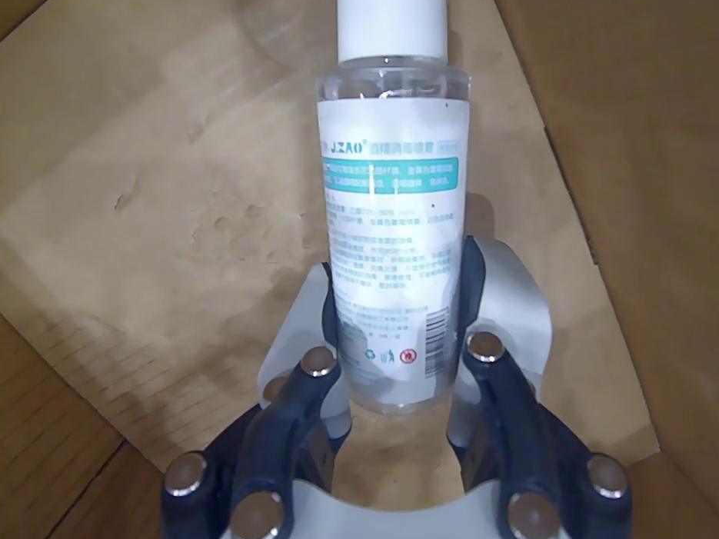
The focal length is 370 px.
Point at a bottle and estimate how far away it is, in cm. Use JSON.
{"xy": [395, 104], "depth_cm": 8.2}
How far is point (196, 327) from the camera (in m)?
0.145
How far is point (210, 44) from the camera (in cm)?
11.2
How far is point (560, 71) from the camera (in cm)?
10.0
